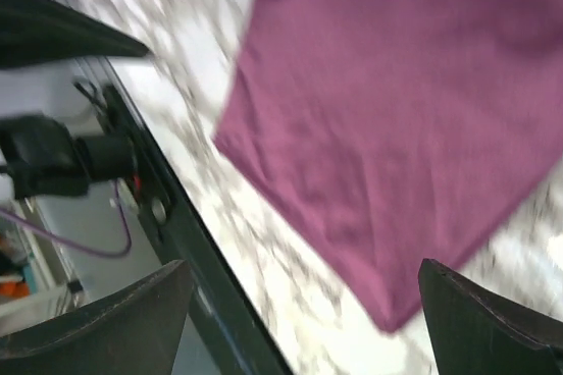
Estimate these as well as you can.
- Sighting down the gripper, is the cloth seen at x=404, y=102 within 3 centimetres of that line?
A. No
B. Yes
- A. No
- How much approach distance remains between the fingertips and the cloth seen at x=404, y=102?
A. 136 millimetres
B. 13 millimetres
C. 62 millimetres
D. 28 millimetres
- A. 136 millimetres
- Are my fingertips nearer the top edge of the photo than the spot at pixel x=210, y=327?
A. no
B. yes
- B. yes
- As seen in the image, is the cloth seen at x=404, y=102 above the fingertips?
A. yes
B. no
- A. yes
